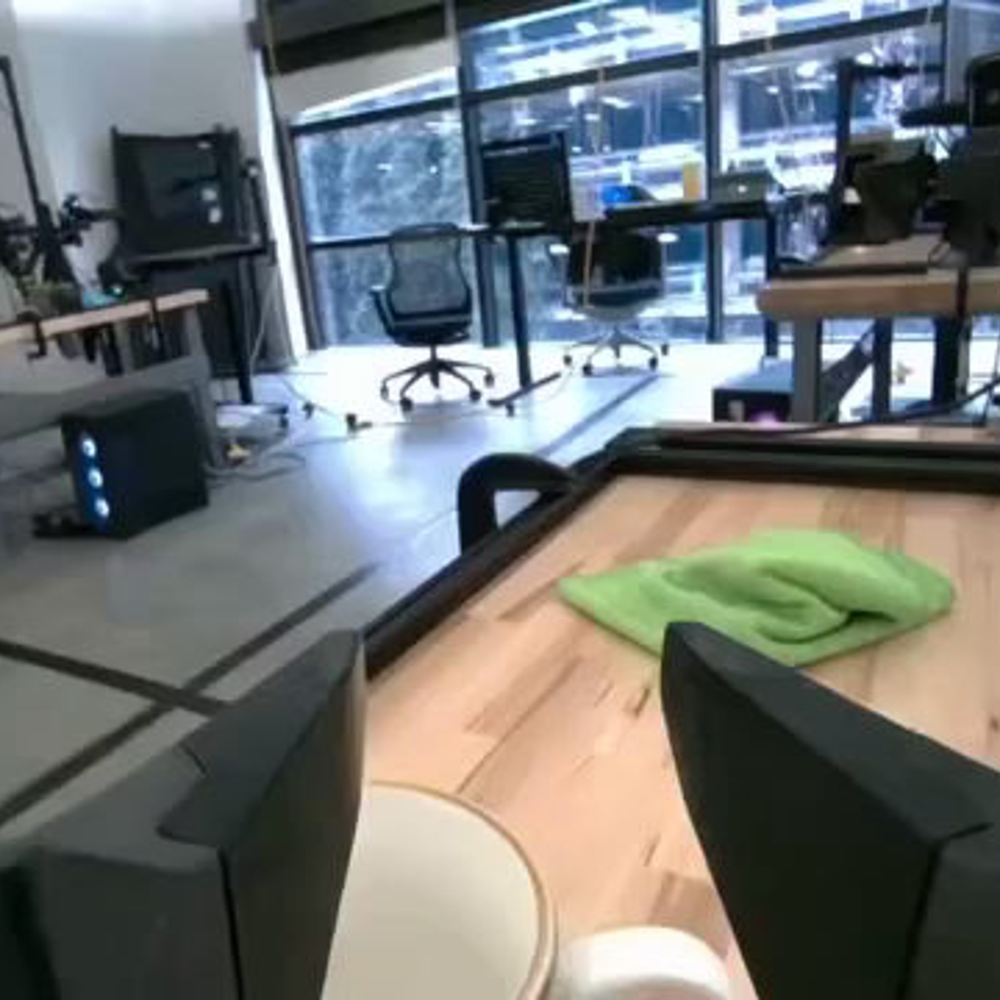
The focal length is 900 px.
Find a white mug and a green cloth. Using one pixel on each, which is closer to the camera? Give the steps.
White mug: pixel (445, 918), depth ≈ 18.4 cm
Green cloth: pixel (809, 595), depth ≈ 46.6 cm
Compare the depths: 18.4 < 46.6
Answer: white mug
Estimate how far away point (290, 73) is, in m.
5.534
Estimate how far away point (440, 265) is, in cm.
501.4
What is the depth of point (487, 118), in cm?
505.8
